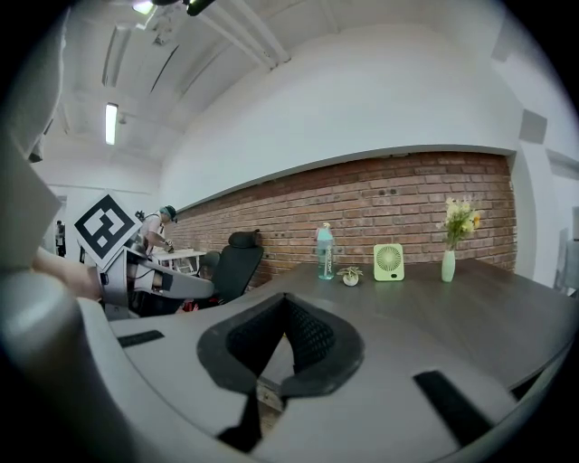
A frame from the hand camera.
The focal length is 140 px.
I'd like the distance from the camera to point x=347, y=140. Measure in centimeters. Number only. 70
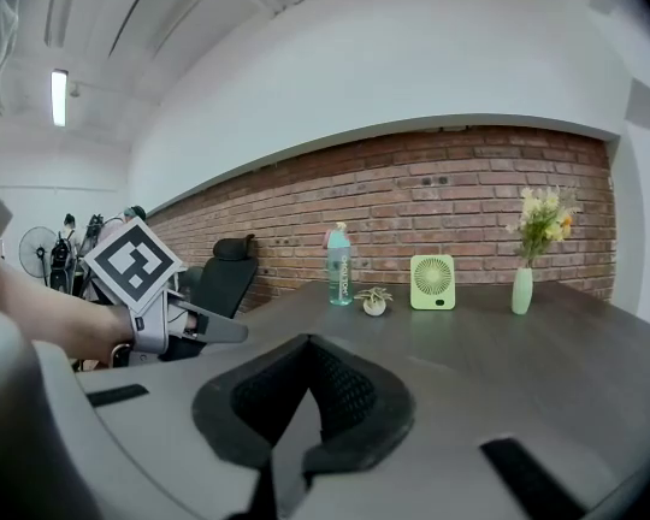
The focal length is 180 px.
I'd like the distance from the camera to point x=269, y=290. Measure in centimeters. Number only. 109
